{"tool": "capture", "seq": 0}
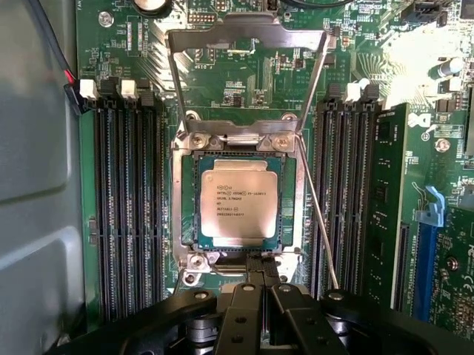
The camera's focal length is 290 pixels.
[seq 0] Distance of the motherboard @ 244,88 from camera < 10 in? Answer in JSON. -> {"answer": true}
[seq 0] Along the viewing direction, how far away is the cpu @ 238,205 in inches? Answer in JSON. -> {"answer_in": 6.4}
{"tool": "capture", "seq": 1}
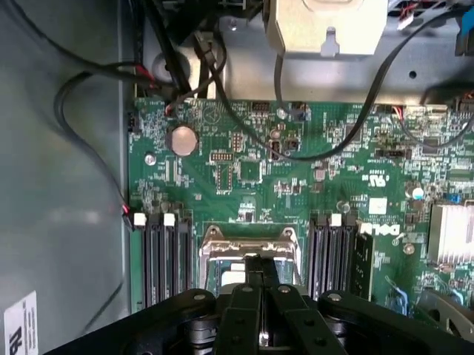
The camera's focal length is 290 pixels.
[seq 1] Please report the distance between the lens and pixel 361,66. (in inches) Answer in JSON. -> {"answer_in": 8.6}
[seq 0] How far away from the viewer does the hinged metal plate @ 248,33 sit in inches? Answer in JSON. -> {"answer_in": 4.1}
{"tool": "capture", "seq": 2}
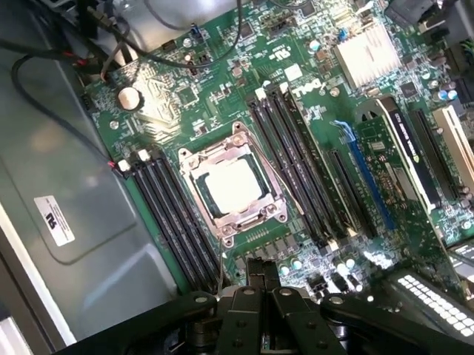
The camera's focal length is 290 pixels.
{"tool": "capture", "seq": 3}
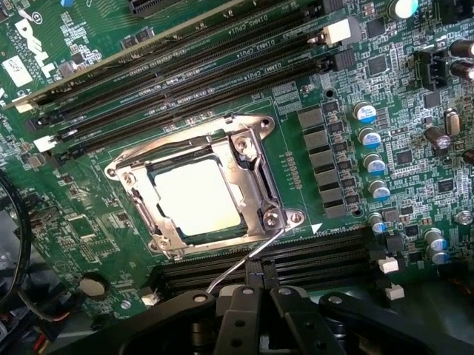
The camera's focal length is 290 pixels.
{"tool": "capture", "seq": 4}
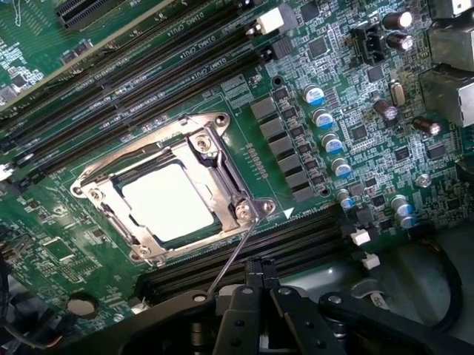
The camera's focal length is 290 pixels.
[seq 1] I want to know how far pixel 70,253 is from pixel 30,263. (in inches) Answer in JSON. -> {"answer_in": 1.1}
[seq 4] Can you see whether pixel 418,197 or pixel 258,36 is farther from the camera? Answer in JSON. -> {"answer": "pixel 418,197"}
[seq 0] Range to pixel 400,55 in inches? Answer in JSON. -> {"answer_in": 6.5}
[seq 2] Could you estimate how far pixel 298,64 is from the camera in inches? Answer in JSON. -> {"answer_in": 10.3}
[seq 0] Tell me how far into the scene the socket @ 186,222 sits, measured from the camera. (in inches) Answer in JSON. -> {"answer_in": 6.7}
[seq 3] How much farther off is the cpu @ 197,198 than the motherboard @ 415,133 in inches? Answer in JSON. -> {"answer_in": 1.0}
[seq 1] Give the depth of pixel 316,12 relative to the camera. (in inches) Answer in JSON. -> {"answer_in": 4.8}
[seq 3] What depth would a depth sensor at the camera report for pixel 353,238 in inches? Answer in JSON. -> {"answer_in": 6.3}
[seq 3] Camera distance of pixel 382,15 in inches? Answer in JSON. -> {"answer_in": 4.5}
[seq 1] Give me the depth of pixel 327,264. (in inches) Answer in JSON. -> {"answer_in": 8.5}
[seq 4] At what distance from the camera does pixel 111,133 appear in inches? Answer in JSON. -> {"answer_in": 5.8}
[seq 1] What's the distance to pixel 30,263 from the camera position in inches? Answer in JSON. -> {"answer_in": 4.5}
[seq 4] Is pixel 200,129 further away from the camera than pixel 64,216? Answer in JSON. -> {"answer": false}
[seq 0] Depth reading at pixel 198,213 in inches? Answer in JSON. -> {"answer_in": 6.5}
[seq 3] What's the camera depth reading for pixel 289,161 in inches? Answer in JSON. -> {"answer_in": 5.9}
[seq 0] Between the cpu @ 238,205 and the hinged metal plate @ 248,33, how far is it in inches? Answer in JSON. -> {"answer_in": 3.5}
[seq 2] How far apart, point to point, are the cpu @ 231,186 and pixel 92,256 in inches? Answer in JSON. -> {"answer_in": 4.9}
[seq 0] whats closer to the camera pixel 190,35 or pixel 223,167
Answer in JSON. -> {"answer": "pixel 190,35"}
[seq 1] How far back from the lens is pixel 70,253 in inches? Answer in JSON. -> {"answer_in": 5.6}
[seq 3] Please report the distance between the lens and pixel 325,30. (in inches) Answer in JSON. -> {"answer_in": 4.2}
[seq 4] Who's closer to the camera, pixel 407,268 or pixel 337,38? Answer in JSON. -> {"answer": "pixel 337,38"}
